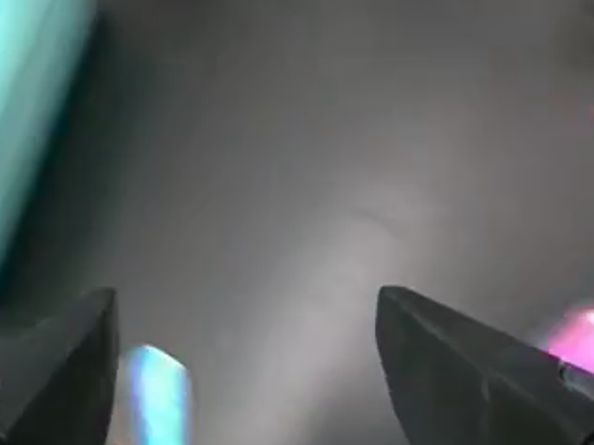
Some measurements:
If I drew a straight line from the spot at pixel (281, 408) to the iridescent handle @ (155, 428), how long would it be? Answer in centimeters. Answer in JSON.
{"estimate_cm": 4.7}

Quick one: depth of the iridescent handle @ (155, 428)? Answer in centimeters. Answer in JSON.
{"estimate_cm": 21.5}

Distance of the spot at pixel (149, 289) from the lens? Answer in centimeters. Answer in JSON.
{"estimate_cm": 23.2}

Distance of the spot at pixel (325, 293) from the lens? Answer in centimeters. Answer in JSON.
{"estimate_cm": 22.0}

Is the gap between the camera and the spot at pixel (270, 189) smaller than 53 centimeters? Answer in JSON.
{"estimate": true}

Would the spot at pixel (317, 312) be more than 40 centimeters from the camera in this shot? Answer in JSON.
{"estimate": false}

